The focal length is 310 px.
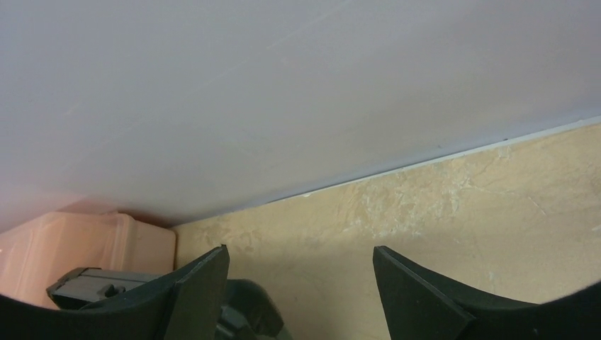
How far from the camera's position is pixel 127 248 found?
487 millimetres

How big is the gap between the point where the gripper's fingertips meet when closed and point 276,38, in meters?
0.138

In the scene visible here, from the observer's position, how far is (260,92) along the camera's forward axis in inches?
9.98

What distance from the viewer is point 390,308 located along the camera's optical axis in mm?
112

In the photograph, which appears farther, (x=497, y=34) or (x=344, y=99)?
(x=344, y=99)

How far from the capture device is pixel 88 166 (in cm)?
36.4

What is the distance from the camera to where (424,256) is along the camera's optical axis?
0.338 metres

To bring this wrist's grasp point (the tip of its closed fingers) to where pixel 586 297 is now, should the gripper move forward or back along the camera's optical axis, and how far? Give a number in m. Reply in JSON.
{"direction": "back", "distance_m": 0.107}

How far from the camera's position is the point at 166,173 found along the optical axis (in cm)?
39.6

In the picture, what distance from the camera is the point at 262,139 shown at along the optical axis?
0.325 m

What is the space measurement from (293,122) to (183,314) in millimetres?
230

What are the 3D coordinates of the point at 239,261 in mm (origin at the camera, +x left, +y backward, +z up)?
(106, -487, -140)

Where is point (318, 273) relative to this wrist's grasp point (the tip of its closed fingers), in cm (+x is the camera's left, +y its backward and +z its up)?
(-1.9, -25.8, -9.5)

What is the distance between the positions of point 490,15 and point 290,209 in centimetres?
34.0

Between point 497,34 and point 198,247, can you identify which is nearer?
point 497,34

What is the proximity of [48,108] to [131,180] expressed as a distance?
16.3cm

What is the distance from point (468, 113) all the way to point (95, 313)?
0.314 metres

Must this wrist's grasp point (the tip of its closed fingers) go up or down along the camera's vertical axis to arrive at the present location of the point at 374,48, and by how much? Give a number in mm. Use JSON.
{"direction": "up", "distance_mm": 123}

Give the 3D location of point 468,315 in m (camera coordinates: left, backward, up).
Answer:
(-0.032, -0.060, -0.028)

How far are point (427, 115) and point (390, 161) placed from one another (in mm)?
99

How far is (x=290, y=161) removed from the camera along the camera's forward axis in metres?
0.373

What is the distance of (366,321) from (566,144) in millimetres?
278

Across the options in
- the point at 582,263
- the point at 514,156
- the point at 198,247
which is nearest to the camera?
the point at 582,263

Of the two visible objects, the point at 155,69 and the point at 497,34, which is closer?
the point at 497,34

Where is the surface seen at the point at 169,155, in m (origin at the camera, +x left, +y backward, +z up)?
(0.156, -0.350, 0.021)

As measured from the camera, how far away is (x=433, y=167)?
1.184ft

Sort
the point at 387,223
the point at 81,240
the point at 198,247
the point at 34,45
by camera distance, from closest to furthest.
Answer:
the point at 34,45, the point at 387,223, the point at 81,240, the point at 198,247
